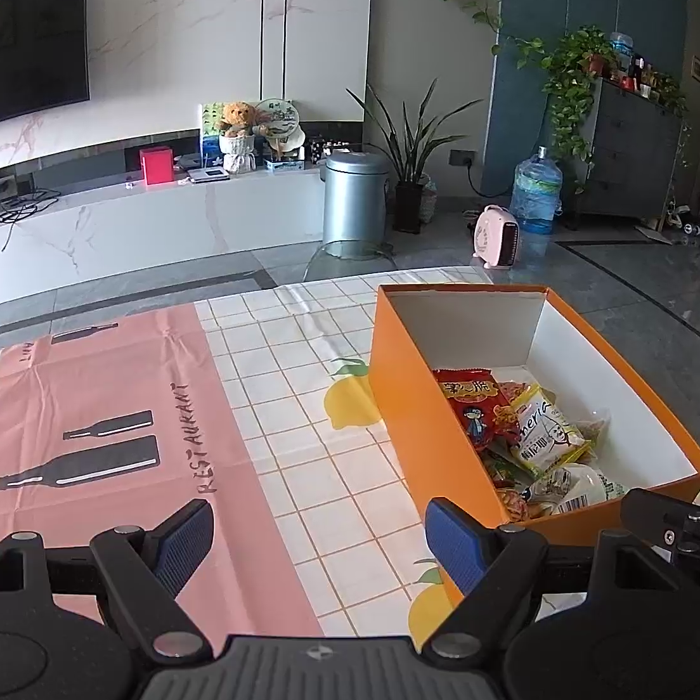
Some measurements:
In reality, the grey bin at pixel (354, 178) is 23.5 centimetres wide.
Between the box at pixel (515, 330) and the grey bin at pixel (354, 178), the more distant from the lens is the grey bin.
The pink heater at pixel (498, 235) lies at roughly 174.8 centimetres from the camera.
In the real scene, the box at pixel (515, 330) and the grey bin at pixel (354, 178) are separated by 133.2 centimetres, point to point.
